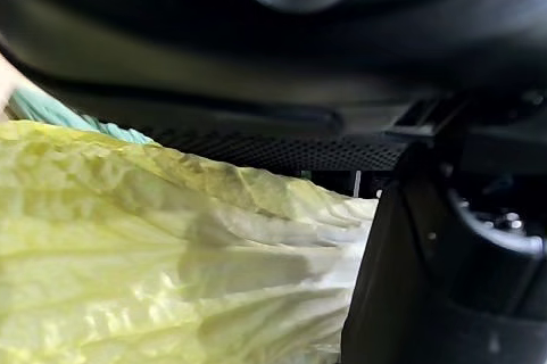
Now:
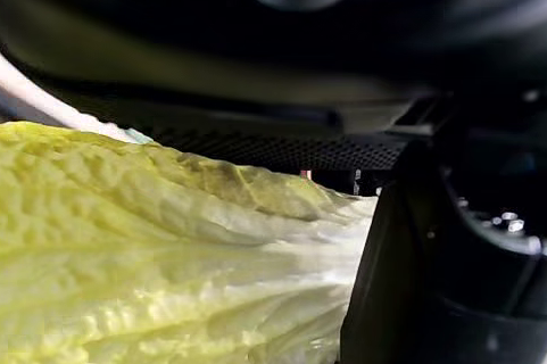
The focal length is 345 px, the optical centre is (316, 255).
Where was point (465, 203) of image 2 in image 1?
on the gripper
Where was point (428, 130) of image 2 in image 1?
on the gripper
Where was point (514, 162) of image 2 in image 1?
on the gripper
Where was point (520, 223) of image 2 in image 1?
on the gripper
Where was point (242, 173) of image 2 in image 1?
moved
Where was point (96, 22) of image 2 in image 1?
on the gripper
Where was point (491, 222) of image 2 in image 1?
on the gripper
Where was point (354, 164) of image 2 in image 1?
on the gripper
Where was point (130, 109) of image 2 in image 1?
on the gripper
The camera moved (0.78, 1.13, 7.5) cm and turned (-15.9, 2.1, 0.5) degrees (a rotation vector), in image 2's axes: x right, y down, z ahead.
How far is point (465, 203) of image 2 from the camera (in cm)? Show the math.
Match in image 1: it moves with the camera, so can't triangulate
Estimated depth ≈ 5.5 cm
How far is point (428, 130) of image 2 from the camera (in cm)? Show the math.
Match in image 1: it moves with the camera, so can't triangulate
Estimated depth ≈ 6.0 cm
